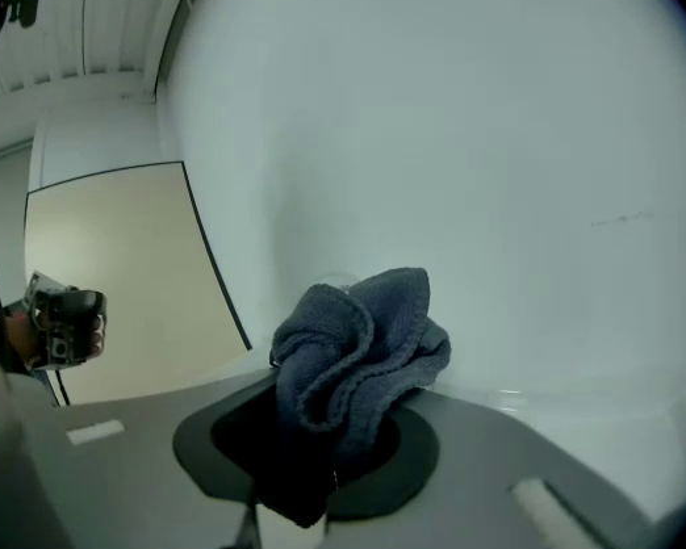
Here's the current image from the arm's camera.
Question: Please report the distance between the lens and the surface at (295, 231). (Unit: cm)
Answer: 44.9 cm.

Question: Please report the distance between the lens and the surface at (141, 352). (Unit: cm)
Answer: 52.0 cm.

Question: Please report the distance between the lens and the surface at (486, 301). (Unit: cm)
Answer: 24.8 cm.

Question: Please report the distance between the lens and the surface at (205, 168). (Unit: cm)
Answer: 65.6 cm.

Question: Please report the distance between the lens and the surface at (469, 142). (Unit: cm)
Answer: 20.2 cm.

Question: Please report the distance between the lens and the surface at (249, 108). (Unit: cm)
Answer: 40.3 cm.

